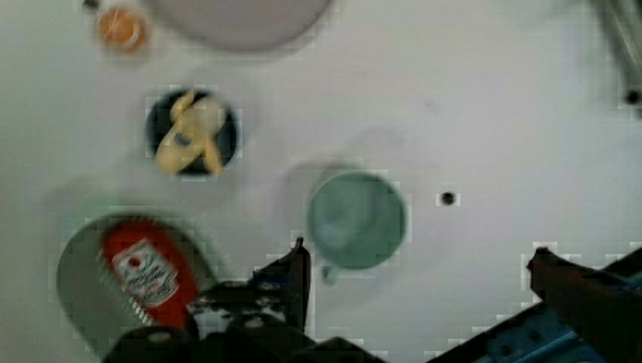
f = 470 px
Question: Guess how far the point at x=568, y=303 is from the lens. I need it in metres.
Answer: 0.148

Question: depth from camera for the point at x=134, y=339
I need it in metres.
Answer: 0.096

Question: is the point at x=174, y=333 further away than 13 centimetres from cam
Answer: no

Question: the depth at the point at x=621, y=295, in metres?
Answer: 0.122

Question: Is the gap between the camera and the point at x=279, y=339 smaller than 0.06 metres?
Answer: no

